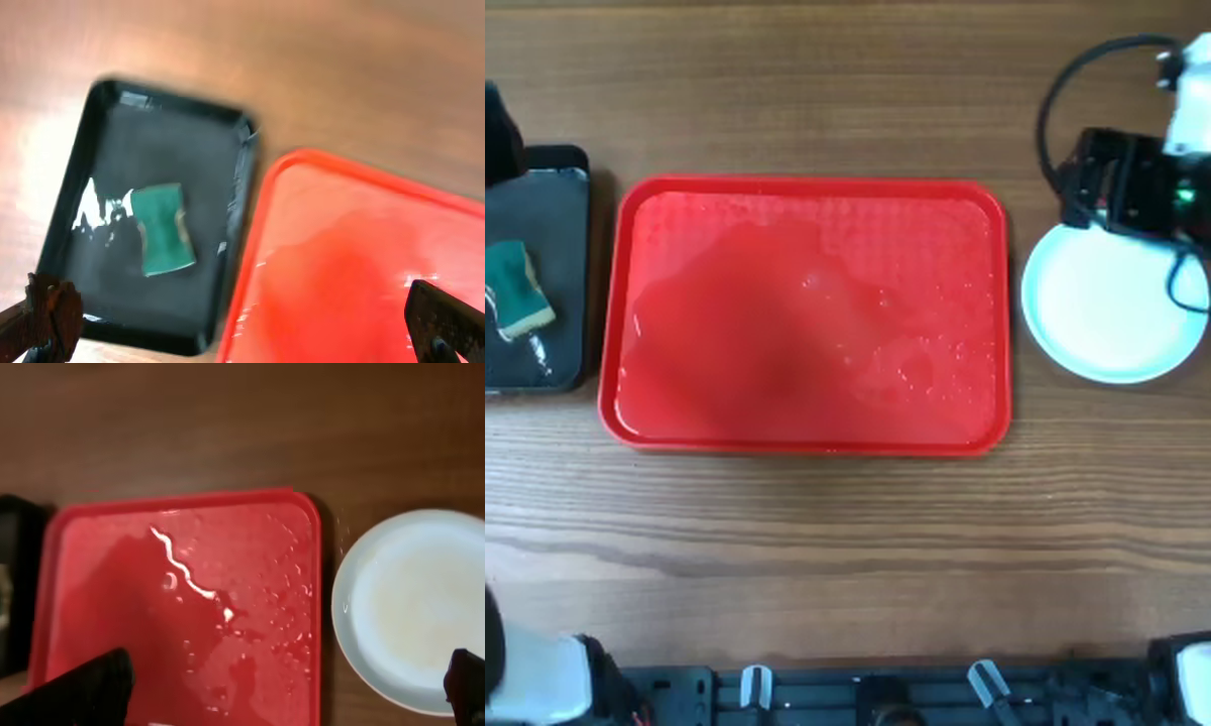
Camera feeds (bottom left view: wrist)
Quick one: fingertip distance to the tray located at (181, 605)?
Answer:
0.341 m
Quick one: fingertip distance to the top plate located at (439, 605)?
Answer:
0.271 m
